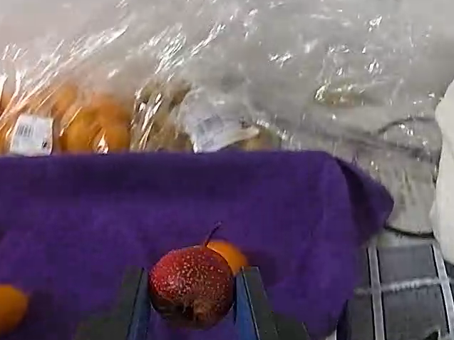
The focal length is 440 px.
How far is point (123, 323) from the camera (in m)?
0.090
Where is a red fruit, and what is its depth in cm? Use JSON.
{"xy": [192, 280], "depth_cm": 11.0}
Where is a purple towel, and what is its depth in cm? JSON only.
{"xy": [65, 225], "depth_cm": 32.1}
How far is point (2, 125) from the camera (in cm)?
42.0
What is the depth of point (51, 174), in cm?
33.6
